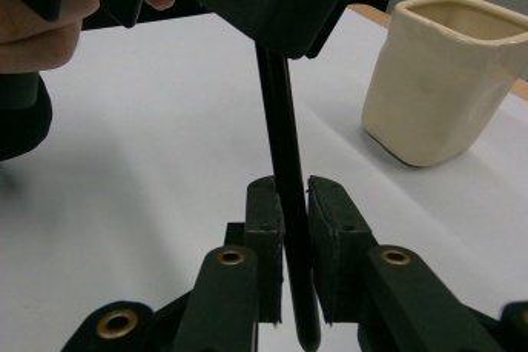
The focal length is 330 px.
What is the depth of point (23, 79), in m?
0.13
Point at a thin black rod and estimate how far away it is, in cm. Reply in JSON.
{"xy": [272, 62], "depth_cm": 7.2}
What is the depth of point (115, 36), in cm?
42.7
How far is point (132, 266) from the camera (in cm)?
20.5
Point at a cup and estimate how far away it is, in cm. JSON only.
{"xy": [459, 49], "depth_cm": 20.4}
